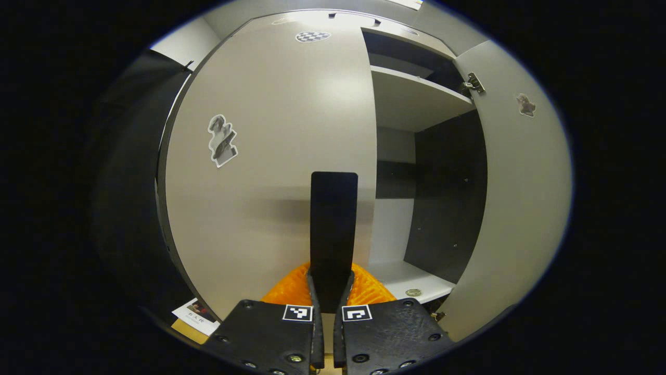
From the camera, the point at 462,171 is more distant than the point at 310,137 by 12 centimetres.
The range from the camera to the point at 328,77 is 13 centimetres.
How much farther the point at 392,119 is than the point at 235,244 from the camera: 21 centimetres.
The picture puts the point at 342,257 at a depth of 10 centimetres.
